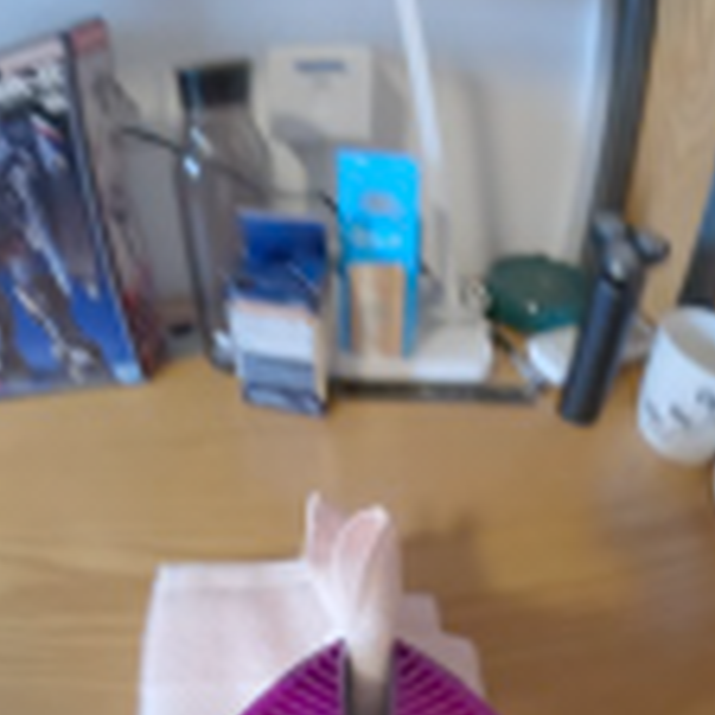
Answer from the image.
camera-to-surface at [526, 558] distance ... 32.5 centimetres
camera-to-surface at [699, 533] distance ... 33.2 centimetres
camera-to-surface at [86, 239] distance ... 36.9 centimetres
camera-to-surface at [28, 367] distance ... 42.9 centimetres
camera-to-surface at [418, 360] distance ... 45.1 centimetres
camera-to-surface at [213, 92] distance ... 34.7 centimetres
